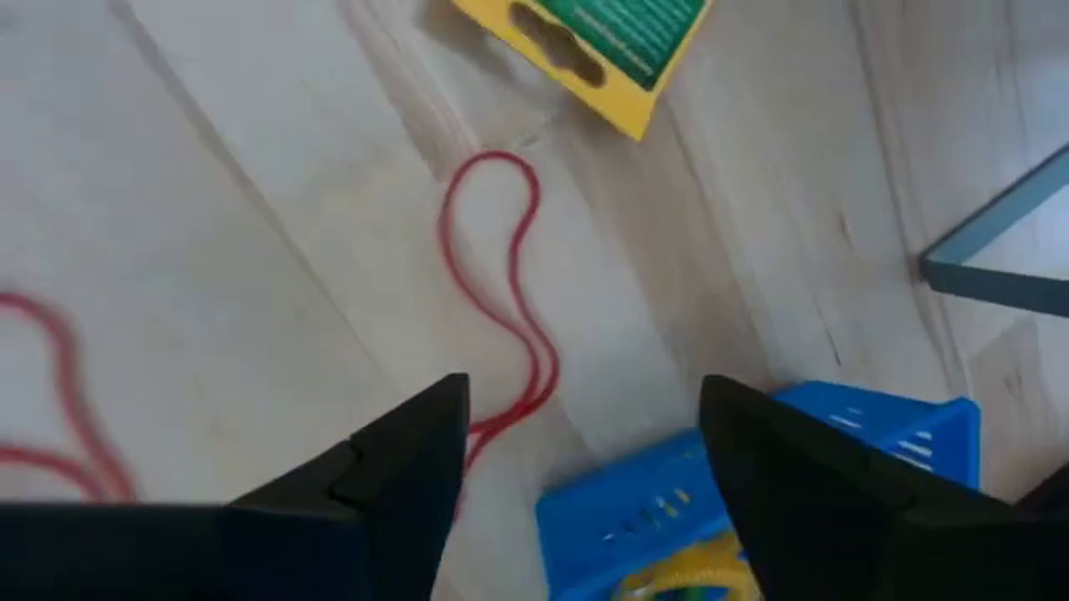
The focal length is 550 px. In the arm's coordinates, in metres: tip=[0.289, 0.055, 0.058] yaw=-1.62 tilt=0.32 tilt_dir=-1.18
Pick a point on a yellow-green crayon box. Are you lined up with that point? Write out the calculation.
Yellow-green crayon box: pixel (607, 44)
Where the gripper would land: (504, 311)
Error right in the image ≈ 0.027 m
Error up in the image ≈ 0.080 m
Image right, in the arm's axes = (cos(yaw), sin(yaw)) = (cos(-1.62), sin(-1.62)) = (-0.049, -0.999)
Image up, in the arm's axes = (-sin(yaw), cos(yaw)) = (0.999, -0.049)
Move = error right × image right + error up × image up = 0.027 × (-0.049, -0.999) + 0.080 × (0.999, -0.049) = (0.079, -0.031) m
Goal = tip + move = (0.289, 0.055) + (0.079, -0.031) = (0.368, 0.024) m
Distance to move = √(0.079² + (-0.031)²) = 0.085 m
Lined up (within 0.02 m)? 0.085 ≥ 0.02, so no
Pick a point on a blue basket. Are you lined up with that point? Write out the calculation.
Blue basket: pixel (640, 510)
Where the gripper would land: (504, 311)
Error right in the image ≈ 0.037 m
Error up in the image ≈ -0.060 m
Image right, in the arm's axes = (cos(yaw), sin(yaw)) = (cos(-1.62), sin(-1.62)) = (-0.049, -0.999)
Image up, in the arm's axes = (-sin(yaw), cos(yaw)) = (0.999, -0.049)
Move = error right × image right + error up × image up = 0.037 × (-0.049, -0.999) + (-0.060) × (0.999, -0.049) = (-0.062, -0.034) m
Goal = tip + move = (0.289, 0.055) + (-0.062, -0.034) = (0.227, 0.021) m
Distance to move = √((-0.062)² + (-0.034)²) = 0.071 m
Lined up (within 0.02 m)? 0.071 ≥ 0.02, so no
